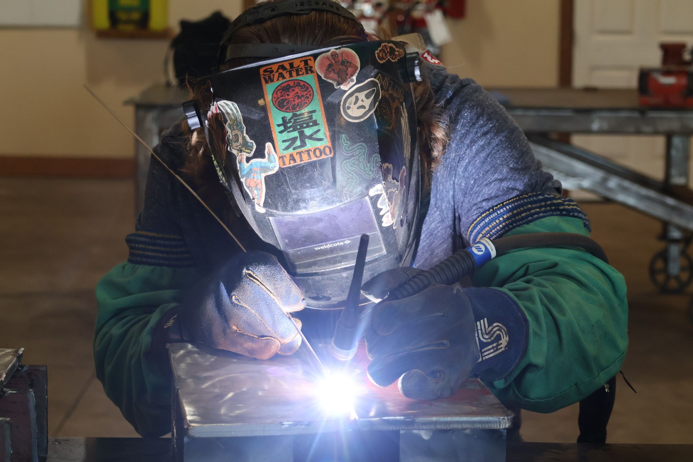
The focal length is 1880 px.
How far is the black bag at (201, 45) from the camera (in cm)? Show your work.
Endpoints: (205, 18), (185, 87)
Physical size ≈ 17.4 cm
Apparent size = √((205 − 185)² + (87 − 18)²) = 72 px
Depth = focal length × physical size / apparent size = 1880 × 17.4 / 72 = 454.3 cm
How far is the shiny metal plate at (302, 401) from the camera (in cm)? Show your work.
Endpoints: (176, 393), (493, 395)
Physical size ≈ 31.9 cm
Apparent size = √((493 − 176)² + (395 − 393)²) = 317 px
Depth = focal length × physical size / apparent size = 1880 × 31.9 / 317 = 189.2 cm
